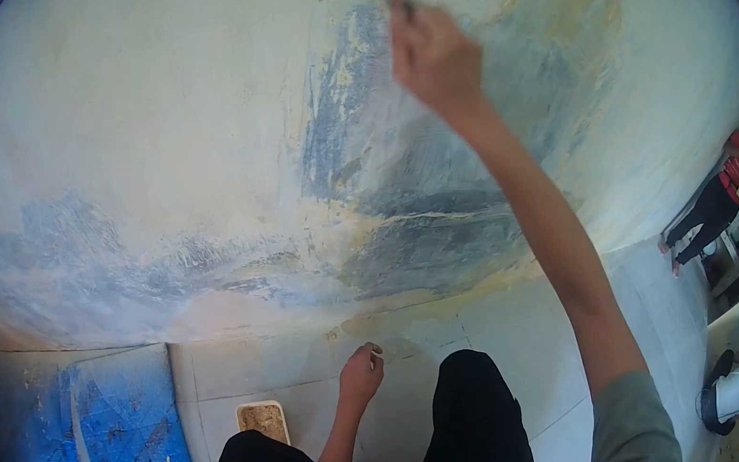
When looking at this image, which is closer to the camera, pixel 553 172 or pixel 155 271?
pixel 155 271

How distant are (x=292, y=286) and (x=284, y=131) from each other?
1.174 ft

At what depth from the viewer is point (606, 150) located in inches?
19.79

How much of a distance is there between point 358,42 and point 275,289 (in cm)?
48.4

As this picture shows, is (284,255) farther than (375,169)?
Yes

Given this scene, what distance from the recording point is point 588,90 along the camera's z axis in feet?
1.15

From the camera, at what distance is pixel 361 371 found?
0.48 m

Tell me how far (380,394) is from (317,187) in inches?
22.48

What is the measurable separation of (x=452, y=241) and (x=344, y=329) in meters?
0.39

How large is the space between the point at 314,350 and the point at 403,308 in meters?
0.29

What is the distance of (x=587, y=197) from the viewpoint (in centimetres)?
65.2

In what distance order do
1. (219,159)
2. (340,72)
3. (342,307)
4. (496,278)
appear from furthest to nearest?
(496,278) → (342,307) → (219,159) → (340,72)

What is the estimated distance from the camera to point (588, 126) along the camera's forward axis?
423mm

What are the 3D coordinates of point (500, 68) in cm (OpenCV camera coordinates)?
(16.6, -21.3, 30.6)

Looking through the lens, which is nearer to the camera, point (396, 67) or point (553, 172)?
point (396, 67)

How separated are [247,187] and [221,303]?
1.157 feet

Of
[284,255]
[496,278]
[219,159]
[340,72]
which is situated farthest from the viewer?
[496,278]

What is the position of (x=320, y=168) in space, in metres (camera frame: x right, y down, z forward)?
(-0.064, -0.083, 0.374)

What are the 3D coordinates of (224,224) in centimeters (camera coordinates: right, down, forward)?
(-21.4, -1.3, 39.4)

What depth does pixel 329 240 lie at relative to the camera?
0.50 metres

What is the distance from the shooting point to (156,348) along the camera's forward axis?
606mm

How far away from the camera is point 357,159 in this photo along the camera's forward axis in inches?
14.97

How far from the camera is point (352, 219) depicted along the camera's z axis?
474 millimetres
